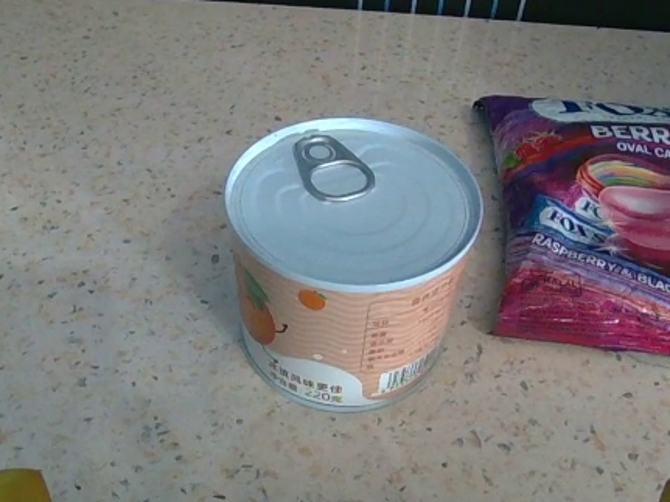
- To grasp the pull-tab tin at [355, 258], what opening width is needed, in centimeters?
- A gripper closing on the pull-tab tin at [355, 258] needs an opening of about 6.5 cm.
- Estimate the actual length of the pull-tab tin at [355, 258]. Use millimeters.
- The estimated length of the pull-tab tin at [355, 258] is 97 mm.
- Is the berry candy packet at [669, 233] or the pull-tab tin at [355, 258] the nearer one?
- For the berry candy packet at [669, 233] versus the pull-tab tin at [355, 258], closer to the camera is the pull-tab tin.
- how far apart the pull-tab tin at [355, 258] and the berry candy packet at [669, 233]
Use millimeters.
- The distance separating the pull-tab tin at [355, 258] and the berry candy packet at [669, 233] is roughly 142 mm.
